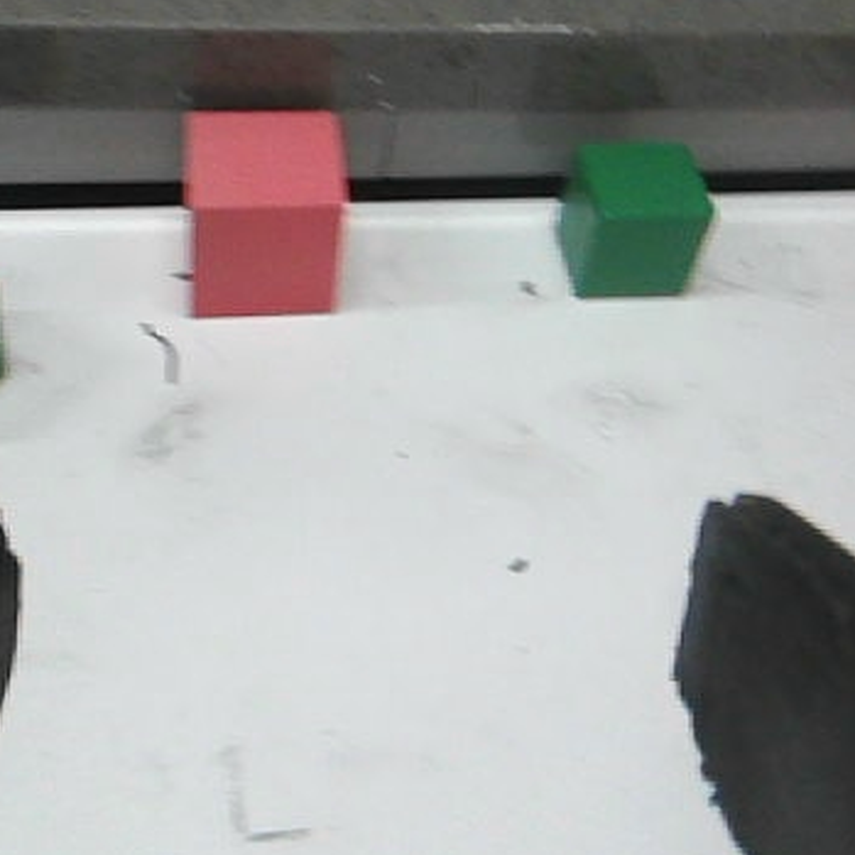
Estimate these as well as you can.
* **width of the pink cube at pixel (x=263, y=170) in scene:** 55 mm
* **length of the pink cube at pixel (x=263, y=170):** 80 mm
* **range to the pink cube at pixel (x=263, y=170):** 458 mm
